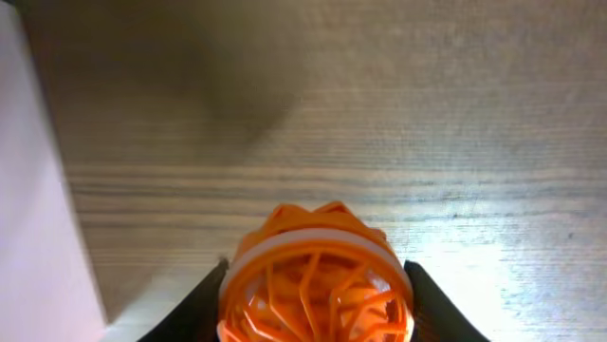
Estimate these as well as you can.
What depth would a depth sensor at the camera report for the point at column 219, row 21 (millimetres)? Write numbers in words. one hundred forty-three millimetres
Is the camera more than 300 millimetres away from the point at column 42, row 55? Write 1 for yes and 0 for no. 0
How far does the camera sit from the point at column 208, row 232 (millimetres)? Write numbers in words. one hundred seventy-three millimetres
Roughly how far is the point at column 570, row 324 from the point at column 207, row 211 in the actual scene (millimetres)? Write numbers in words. two hundred nineteen millimetres
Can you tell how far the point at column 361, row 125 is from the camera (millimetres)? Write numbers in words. one hundred fifty-three millimetres
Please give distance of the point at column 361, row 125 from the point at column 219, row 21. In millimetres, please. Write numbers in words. eighty-four millimetres
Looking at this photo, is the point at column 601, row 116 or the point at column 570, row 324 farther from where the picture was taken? the point at column 570, row 324
